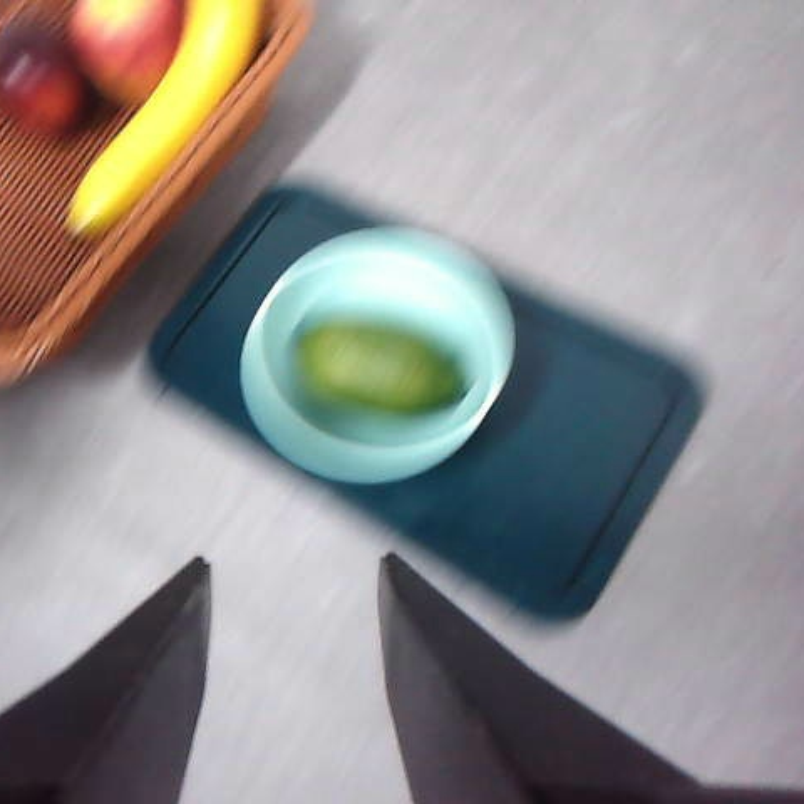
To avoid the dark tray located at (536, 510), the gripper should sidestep left.
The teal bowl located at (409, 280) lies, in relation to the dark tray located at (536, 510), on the left side of it in the image.
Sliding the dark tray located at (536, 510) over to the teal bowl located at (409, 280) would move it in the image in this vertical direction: up.
